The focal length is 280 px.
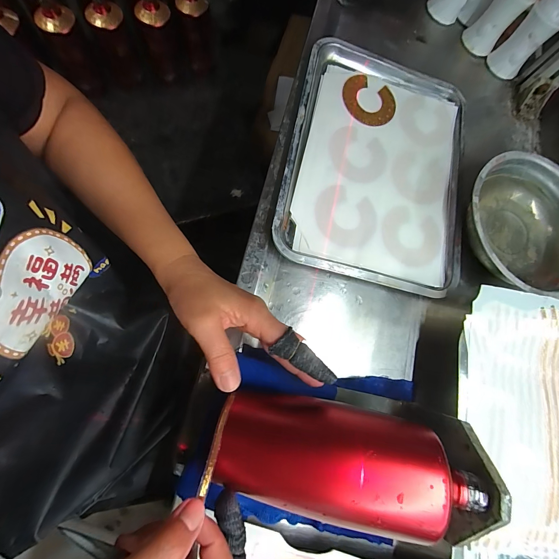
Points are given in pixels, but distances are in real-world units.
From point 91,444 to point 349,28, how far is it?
0.690 meters

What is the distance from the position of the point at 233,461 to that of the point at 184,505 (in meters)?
0.043

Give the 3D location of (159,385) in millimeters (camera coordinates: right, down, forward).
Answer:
(-144, 128, 338)

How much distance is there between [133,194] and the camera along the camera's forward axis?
0.878ft

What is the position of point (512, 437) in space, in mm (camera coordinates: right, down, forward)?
(252, 170, 303)

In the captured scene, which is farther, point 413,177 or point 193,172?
point 193,172

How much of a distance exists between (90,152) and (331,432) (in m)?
0.324

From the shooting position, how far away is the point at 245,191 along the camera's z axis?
743 mm

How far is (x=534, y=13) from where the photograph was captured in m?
0.439

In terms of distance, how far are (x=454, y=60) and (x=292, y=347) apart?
638mm

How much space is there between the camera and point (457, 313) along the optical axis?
392 millimetres

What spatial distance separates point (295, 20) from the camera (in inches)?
40.77

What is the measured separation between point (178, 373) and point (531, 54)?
2.470 feet

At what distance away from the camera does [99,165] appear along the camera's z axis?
0.258 m

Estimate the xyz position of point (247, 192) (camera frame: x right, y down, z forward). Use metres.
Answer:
(-0.084, -0.229, 0.744)

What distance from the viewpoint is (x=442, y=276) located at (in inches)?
14.99

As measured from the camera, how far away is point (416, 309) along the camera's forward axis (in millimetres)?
371

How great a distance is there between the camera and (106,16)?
2.000ft

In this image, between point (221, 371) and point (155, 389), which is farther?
point (155, 389)

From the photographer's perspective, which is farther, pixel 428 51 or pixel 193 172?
pixel 193 172

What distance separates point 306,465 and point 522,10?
715mm

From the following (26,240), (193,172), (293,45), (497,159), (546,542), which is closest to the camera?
(26,240)

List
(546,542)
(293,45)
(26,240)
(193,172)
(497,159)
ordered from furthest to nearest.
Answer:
1. (293,45)
2. (193,172)
3. (497,159)
4. (546,542)
5. (26,240)
